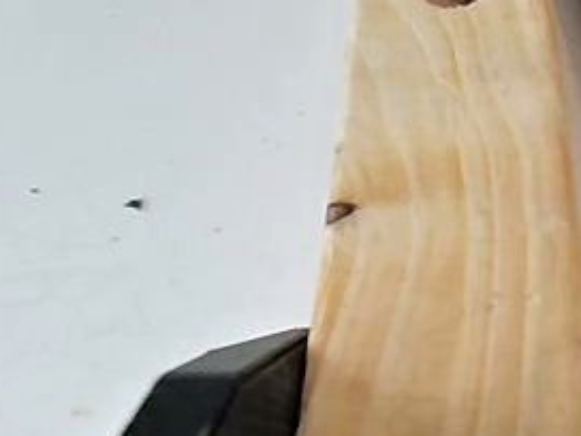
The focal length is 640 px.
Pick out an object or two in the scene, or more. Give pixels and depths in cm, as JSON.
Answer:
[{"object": "outermost leg", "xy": [443, 172], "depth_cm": 9.9}]

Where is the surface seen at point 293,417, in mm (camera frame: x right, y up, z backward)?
(0, -25, -81)

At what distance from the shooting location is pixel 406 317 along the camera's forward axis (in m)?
0.085

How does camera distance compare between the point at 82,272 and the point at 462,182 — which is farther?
the point at 82,272

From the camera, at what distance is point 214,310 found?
108mm

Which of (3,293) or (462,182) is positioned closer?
(462,182)

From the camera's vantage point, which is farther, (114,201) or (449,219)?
(114,201)

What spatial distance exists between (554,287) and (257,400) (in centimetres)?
4.2

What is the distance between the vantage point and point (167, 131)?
0.450 feet

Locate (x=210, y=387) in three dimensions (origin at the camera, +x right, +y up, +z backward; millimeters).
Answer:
(-8, -18, -71)

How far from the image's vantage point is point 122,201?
0.128 m

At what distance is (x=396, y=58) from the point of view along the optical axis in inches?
4.55

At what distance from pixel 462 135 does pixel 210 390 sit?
0.057 meters

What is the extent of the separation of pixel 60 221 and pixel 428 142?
0.067m

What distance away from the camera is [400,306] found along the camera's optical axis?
8.7 cm

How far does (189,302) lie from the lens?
0.362 ft

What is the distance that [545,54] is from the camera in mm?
109

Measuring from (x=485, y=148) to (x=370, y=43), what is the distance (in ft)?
0.104
